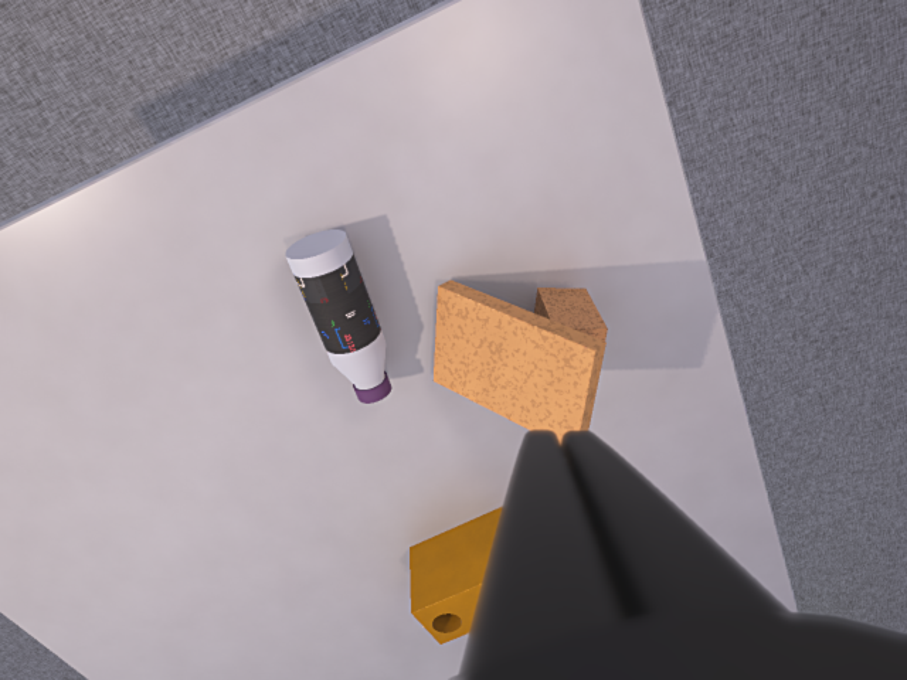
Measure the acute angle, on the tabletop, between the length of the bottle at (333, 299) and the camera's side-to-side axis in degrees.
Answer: Roughly 75 degrees.
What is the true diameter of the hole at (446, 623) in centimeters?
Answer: Roughly 2.9 cm.
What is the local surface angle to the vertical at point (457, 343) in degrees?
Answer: Roughly 47 degrees.
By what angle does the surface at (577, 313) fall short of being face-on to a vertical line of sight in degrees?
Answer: Roughly 90 degrees.
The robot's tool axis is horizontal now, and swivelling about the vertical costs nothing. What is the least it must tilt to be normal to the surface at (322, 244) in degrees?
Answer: Roughly 0 degrees.
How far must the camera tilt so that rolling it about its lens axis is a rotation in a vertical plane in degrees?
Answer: Roughly 59 degrees.
